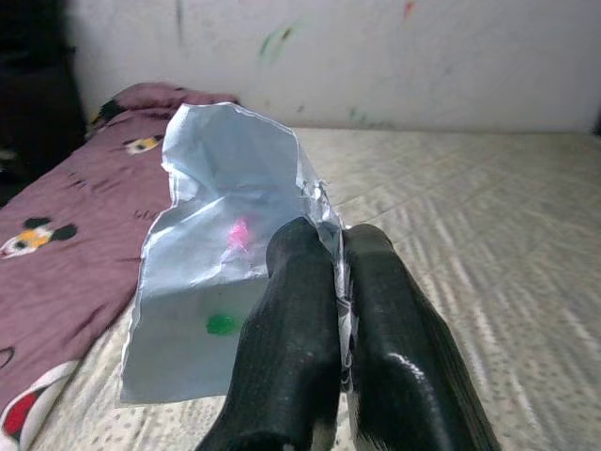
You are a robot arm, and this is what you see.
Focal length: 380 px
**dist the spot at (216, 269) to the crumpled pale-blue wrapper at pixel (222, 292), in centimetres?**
Around 0.7 centimetres.

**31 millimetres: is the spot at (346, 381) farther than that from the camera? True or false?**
True.

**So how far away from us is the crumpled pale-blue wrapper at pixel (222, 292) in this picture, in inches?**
Close to 4.5 inches.

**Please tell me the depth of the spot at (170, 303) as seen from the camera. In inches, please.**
4.4 inches or so.

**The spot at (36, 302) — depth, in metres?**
The depth is 0.625 metres.

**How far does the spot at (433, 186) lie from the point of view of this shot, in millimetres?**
Around 1006 millimetres.

